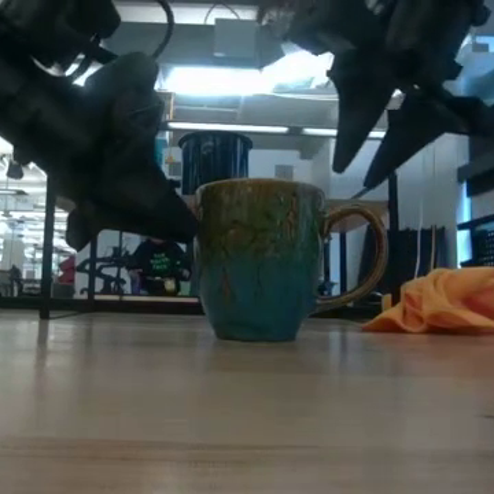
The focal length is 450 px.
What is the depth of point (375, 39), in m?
0.297
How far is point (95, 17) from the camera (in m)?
0.335
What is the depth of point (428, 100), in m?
0.352
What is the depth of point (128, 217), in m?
0.336
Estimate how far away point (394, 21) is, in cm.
33.3
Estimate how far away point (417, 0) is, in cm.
32.0
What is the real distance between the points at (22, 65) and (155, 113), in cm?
10.4
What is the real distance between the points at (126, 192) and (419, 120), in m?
0.234
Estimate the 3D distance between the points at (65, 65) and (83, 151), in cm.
9.5
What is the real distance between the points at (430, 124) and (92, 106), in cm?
24.9
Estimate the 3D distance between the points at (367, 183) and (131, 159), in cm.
19.5
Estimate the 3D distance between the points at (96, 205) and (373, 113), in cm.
21.6
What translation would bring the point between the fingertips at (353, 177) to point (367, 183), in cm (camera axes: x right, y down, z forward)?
1.3, 0.4, 0.6
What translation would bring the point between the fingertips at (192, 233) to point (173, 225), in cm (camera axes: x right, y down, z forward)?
-1.4, -0.6, -1.1
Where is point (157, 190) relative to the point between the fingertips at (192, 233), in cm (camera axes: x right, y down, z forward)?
-2.5, -3.1, -1.3
